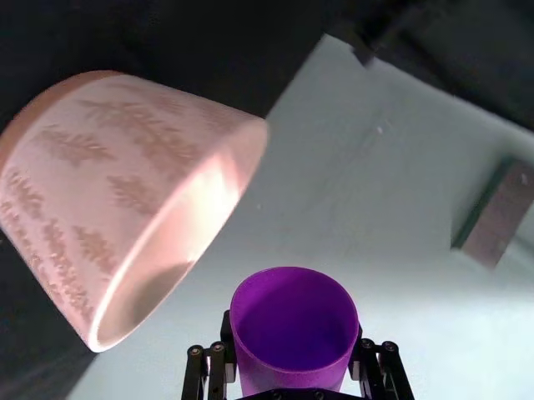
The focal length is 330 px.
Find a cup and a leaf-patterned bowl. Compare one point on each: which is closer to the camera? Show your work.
Cup: at (294, 317), depth ≈ 16.4 cm
Leaf-patterned bowl: at (127, 170), depth ≈ 11.2 cm
Depths: 11.2 < 16.4
Answer: leaf-patterned bowl
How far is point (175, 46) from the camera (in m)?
0.19
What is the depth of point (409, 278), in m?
0.76
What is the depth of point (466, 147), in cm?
79.2
